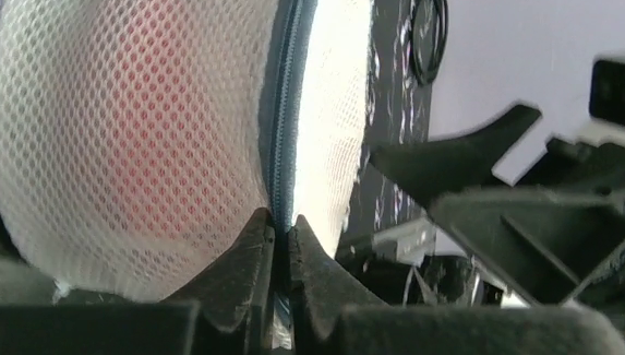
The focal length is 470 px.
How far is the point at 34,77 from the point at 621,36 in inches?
28.67

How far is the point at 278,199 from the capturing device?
122 mm

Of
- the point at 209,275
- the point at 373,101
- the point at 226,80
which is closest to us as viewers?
the point at 209,275

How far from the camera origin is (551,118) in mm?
695

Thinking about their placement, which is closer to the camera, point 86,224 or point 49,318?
point 49,318

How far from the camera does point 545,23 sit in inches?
27.29

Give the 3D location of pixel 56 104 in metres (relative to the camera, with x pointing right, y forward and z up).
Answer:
(-0.083, 0.148, 0.024)

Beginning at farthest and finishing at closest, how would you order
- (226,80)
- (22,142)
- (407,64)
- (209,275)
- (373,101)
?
1. (407,64)
2. (373,101)
3. (22,142)
4. (226,80)
5. (209,275)

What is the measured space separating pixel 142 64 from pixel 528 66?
27.18 inches

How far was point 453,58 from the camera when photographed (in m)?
0.760

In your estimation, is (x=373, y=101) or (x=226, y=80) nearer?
(x=226, y=80)

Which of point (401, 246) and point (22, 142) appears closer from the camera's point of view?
point (22, 142)

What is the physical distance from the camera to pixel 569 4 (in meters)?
0.676

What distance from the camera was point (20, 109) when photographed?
15.2 cm

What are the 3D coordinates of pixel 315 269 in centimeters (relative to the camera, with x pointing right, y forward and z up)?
(0.1, 9.8, -1.9)

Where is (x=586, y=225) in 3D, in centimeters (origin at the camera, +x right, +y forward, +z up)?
(13.4, 23.8, -2.4)

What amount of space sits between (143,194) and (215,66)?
47mm

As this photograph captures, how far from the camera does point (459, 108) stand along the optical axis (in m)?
0.760

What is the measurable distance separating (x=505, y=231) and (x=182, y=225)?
159 millimetres

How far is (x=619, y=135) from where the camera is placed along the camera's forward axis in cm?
28.9

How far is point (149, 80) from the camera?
138 mm

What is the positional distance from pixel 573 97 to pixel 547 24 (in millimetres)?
113

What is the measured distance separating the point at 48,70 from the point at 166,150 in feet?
0.169
